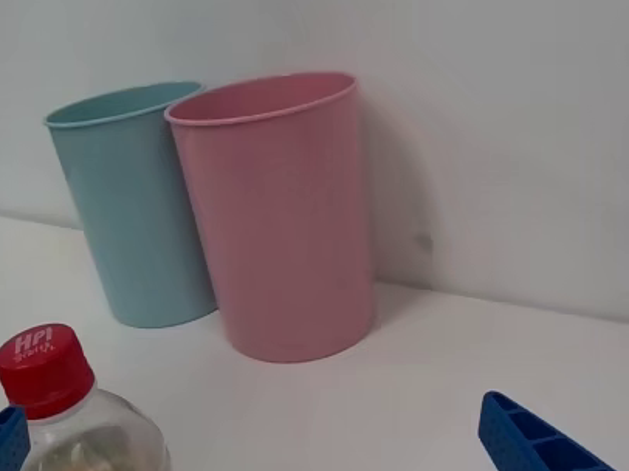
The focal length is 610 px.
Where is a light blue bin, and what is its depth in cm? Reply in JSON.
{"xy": [126, 183], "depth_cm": 55.8}
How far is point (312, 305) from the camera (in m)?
0.51
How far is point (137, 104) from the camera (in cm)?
67.6
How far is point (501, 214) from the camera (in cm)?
53.2
